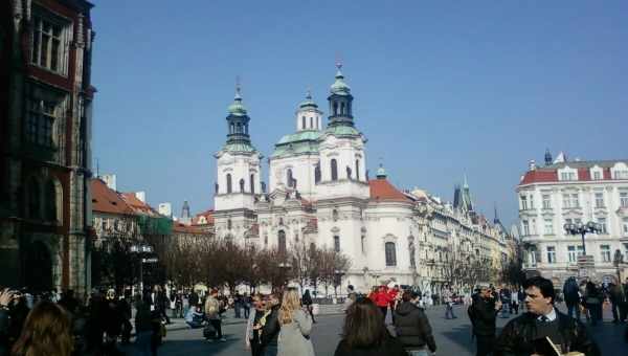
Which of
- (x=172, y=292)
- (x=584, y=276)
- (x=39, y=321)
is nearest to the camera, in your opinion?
(x=39, y=321)

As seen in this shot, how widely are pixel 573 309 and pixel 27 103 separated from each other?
26301 millimetres

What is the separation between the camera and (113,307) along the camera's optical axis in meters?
17.7

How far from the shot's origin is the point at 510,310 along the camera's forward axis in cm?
4184

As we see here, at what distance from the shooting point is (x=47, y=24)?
36.1 meters

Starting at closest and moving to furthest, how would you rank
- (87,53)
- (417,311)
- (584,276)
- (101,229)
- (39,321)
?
(39,321), (417,311), (87,53), (584,276), (101,229)

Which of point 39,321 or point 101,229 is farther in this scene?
point 101,229

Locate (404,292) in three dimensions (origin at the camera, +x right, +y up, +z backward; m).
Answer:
(1.54, -1.94, -12.04)

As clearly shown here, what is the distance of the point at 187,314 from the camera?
117 ft

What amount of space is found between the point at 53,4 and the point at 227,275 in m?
36.9

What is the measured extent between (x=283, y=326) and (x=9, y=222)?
25.2 meters

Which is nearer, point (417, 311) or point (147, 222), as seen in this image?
point (417, 311)

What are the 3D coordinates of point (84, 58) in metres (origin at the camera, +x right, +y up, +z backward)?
(-12.50, 6.52, -38.59)

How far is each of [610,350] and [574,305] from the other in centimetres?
845

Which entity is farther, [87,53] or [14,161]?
[87,53]

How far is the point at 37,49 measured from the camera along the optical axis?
35250mm

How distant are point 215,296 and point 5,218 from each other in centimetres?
1139

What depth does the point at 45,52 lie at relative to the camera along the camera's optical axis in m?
36.0

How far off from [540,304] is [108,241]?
62.5 meters

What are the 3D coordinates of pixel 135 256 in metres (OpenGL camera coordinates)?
(-13.35, -5.83, -53.06)

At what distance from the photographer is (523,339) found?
18.9 ft

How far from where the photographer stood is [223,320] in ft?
145

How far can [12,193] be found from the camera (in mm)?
32156
